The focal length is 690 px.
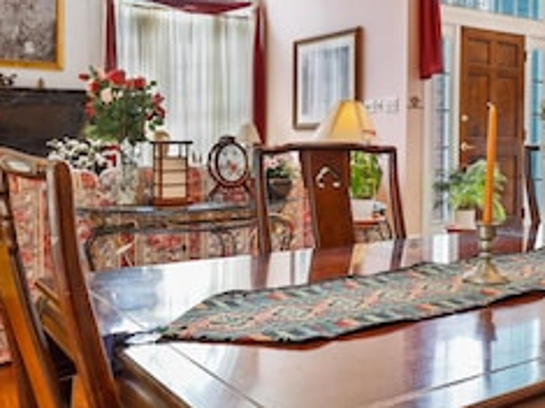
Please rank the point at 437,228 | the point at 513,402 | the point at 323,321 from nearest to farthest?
the point at 513,402 → the point at 323,321 → the point at 437,228

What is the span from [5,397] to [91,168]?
1373mm

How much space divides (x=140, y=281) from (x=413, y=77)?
4.09 meters

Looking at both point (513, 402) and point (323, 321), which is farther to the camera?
point (323, 321)

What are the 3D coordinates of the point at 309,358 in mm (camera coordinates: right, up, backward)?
(59, -216, -1009)

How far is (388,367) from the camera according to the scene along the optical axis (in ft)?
3.13

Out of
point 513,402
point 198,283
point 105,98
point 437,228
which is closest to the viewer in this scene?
point 513,402

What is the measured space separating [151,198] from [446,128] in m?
2.97

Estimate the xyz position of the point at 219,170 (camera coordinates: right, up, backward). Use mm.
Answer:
(-256, 186, -3666)

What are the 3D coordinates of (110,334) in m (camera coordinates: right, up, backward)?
(-0.25, -0.20, -1.16)

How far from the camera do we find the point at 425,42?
16.9ft

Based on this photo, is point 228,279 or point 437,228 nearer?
point 228,279

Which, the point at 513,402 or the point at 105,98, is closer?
the point at 513,402

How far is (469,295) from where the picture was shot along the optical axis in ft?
4.28

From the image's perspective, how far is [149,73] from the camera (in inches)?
272

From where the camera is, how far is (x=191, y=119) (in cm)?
708

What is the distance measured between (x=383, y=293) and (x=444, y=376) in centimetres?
45

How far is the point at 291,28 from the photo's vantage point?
22.0 feet

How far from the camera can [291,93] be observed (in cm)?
679

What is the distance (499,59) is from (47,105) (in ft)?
13.2

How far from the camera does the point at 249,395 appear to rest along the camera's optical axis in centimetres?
88

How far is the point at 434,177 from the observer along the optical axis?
552 centimetres

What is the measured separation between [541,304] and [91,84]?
2904mm
